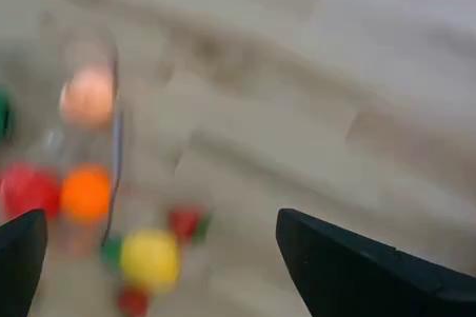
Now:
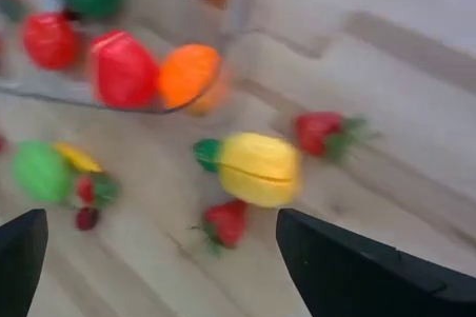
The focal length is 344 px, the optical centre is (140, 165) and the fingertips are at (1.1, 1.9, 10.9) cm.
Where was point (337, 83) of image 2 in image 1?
[192, 181]
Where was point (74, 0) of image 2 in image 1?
out of view
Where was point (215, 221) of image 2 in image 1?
[127, 301]
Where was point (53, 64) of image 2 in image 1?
out of view
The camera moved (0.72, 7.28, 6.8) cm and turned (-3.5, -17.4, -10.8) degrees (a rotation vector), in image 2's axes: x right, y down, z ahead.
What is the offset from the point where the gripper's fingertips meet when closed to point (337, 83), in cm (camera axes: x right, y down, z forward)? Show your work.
In image 1: (192, 181)
Lens distortion: small
Corrected for the turn = (192, 181) rotated by (3.5, 17.4, 10.8) degrees = (304, 181)
Disparity in y = 181 - 83 = 98 px
Pixels from centre = 181 - 165 = 16 px
Depth = (focal length * move down - pixels from centre * move ahead) / disparity = (344 * 7.28 - 16 * 6.8) / 98 = (2504.32 - 108.8) / 98 = 2395.52 / 98 = 24.4 cm
Right of the camera = (x - centre x) * depth / focal length = (337 - 140) * 24.4 / 344 = 14.0 cm
Down from the camera = (y - centre y) * depth / focal length = (83 - 165) * 24.4 / 344 = -5.8 cm
Offset = (right, down, depth) - fingertips = (14.0, -5.8, 24.4) - (1.1, 1.9, 10.9) = (12.9, -7.7, 13.5) cm
Between the fingers? no
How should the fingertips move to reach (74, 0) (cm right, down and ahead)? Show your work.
In image 1: out of view, so can't triangulate
Depth by eye ≈ 29.3 cm
Right of the camera = (x - centre x) * depth / focal length = (74 - 140) * 29.3 / 344 = -5.6 cm
Down from the camera = (y - centre y) * depth / focal length = (0 - 165) * 29.3 / 344 = -14.1 cm
Offset = (right, down, depth) - fingertips = (-5.6, -14.1, 29.3) - (1.1, 1.9, 10.9) = (-6.7, -16.0, 18.4) cm
Between the fingers? no
